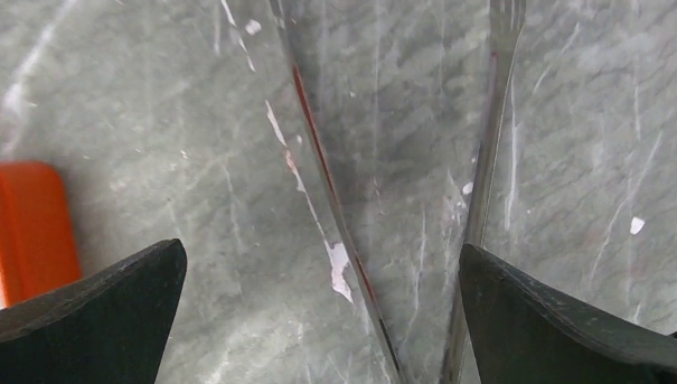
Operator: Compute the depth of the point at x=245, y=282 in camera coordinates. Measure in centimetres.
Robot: 25.5 cm.
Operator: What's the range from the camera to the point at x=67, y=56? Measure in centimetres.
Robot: 23.5 cm.
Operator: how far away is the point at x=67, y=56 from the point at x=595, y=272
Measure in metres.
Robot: 0.309 m.
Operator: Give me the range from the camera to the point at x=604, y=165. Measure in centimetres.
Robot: 27.6 cm.
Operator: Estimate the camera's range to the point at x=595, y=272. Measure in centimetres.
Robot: 28.1 cm.
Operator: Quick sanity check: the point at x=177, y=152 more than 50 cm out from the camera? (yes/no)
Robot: No.
